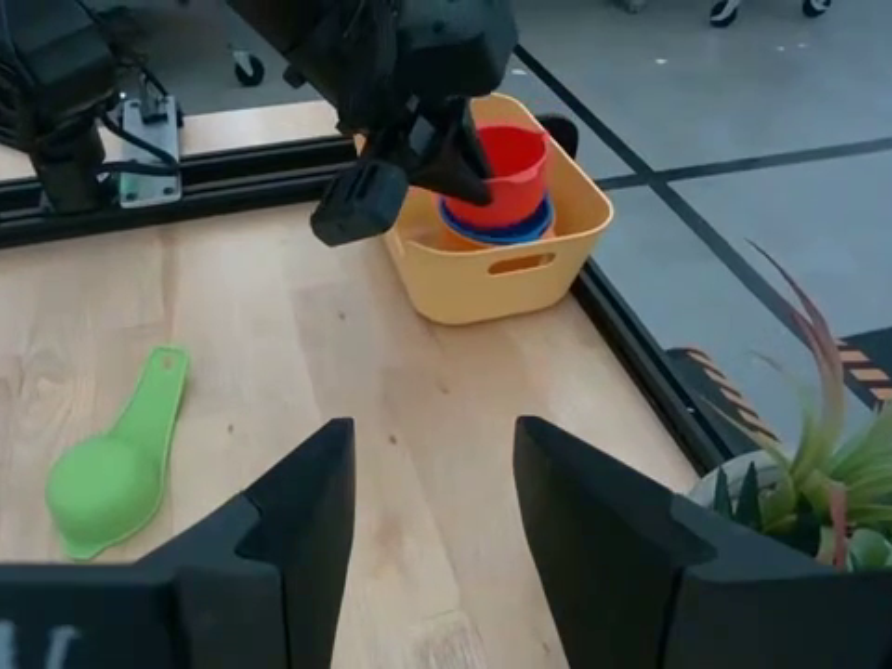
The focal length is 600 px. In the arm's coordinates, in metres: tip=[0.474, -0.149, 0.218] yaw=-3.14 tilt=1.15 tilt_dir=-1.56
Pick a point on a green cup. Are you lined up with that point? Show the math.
Green cup: at (112, 472)
Where the gripper would land, going straight down: below the image
Gap right in the image ≈ -0.151 m
Gap up in the image ≈ 0.110 m
Image right, in the arm's axes = (cos(yaw), sin(yaw)) = (cos(-3.14), sin(-3.14)) = (-1.000, -0.002)
Image up, in the arm's axes = (-sin(yaw), cos(yaw)) = (0.002, -1.000)
Move = gap right × image right + gap up × image up = -0.151 × (-1.000, -0.002) + 0.110 × (0.002, -1.000) = (0.151, -0.110) m
Target = tip + move = (0.474, -0.149) + (0.151, -0.110) = (0.625, -0.259) m
Distance to move = √(0.151² + (-0.110)²) = 0.187 m
Lined up (within 0.02 m)? 0.187 ≥ 0.02, so no
